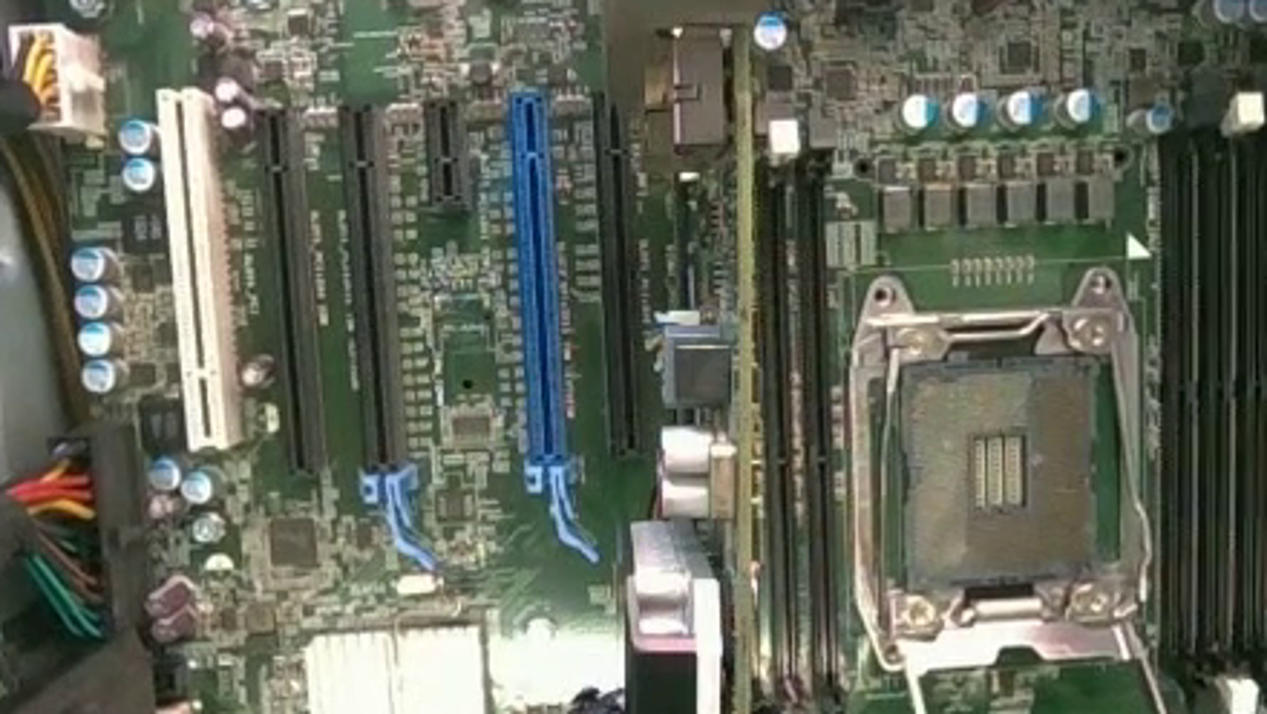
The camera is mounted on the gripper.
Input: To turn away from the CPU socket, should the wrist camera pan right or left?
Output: left
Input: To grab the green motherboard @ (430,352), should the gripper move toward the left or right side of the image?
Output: left
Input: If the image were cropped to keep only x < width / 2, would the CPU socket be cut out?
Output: yes
